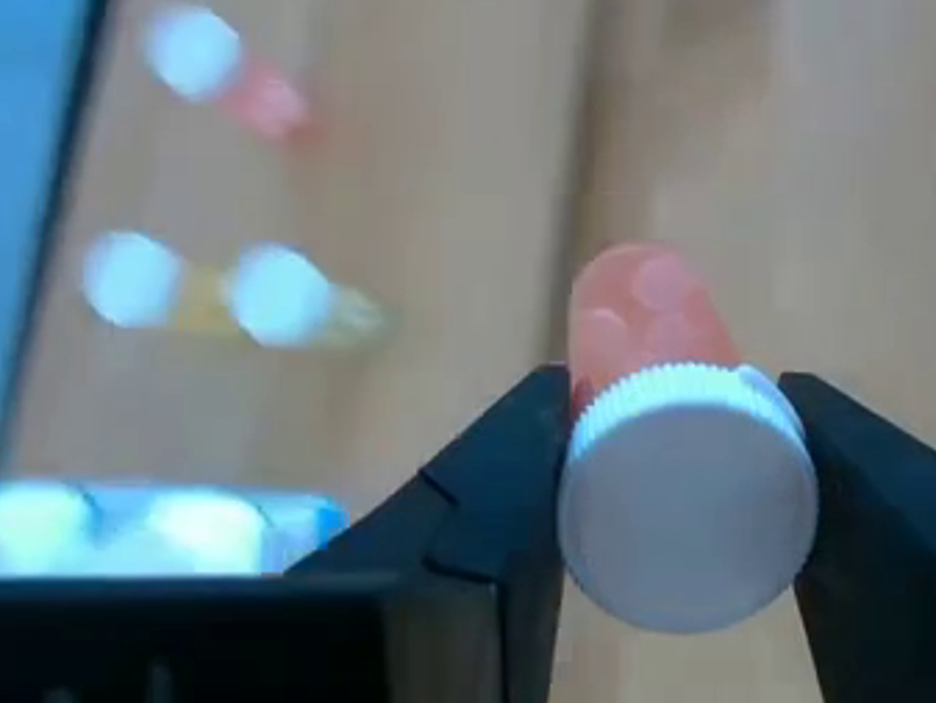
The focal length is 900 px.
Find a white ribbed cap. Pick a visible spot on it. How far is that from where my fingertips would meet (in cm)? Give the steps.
Where the fingertips would meet: at (684, 414), depth: about 11.0 cm
White ribbed cap: at (281, 293), depth: about 28.9 cm
Ahead = object depth - fingertip depth = 28.9 - 11.0 = 17.9 cm
Right of the fingertips: about -11.3 cm
Down from the fingertips: about -0.8 cm
Total distance = sqrt(ahead^2 + right^2 + down^2) = sqrt(17.9^2 + (-11.3)^2 + (-0.8)^2) = 21.2 cm
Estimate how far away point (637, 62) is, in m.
0.391
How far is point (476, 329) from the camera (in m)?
0.327
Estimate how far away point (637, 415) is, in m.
0.082
